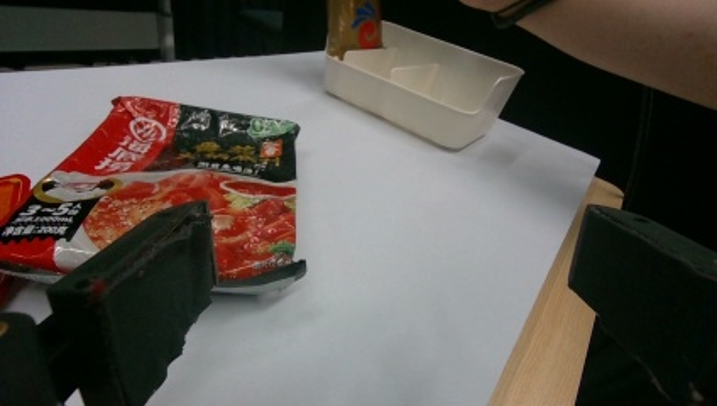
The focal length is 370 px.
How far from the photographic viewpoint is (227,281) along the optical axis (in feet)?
0.561

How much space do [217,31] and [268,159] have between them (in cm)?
248.1

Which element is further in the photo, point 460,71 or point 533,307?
point 460,71

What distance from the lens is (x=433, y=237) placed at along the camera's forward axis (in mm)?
285

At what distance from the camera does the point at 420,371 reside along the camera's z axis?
0.186 meters

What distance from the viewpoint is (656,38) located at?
289 mm

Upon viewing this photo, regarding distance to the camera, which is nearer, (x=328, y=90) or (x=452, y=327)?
(x=452, y=327)

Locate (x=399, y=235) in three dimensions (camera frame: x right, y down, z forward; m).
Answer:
(0.033, 0.025, 0.278)

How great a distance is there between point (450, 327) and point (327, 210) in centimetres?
12.4

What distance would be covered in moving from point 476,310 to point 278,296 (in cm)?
12.3

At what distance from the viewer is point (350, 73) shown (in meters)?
0.460

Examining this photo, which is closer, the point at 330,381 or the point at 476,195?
the point at 330,381

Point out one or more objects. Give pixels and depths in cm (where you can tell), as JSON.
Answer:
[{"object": "pouch", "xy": [355, 26], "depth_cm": 47.7}, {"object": "tray", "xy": [423, 87]}, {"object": "forearm", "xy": [628, 41], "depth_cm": 30.2}, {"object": "hotpot-base packet", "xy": [186, 193]}]

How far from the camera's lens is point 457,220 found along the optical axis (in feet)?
1.026

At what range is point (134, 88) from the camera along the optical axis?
387 millimetres

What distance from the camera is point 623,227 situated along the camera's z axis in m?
0.077

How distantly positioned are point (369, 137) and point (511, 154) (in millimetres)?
196

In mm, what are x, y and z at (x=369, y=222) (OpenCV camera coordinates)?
(10, 15, 283)
